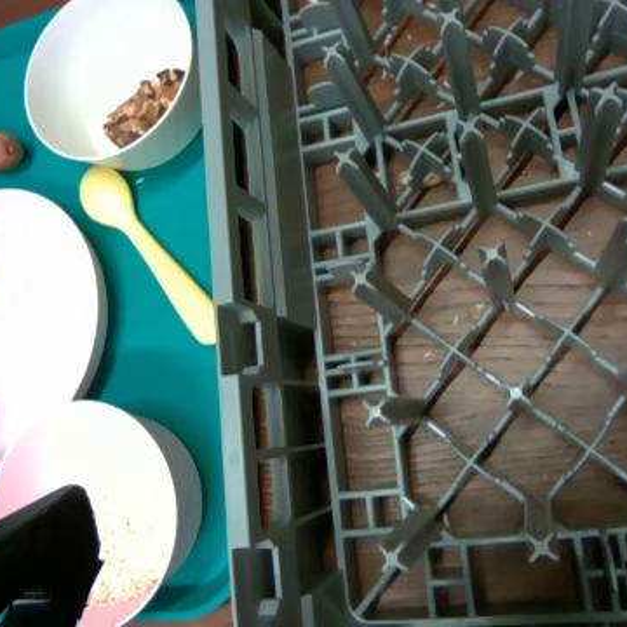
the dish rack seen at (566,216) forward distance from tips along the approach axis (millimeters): 220
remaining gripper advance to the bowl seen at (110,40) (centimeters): 33.9
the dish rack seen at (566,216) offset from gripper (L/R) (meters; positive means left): -0.107
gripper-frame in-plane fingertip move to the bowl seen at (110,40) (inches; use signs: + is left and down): (6.6, -3.1)
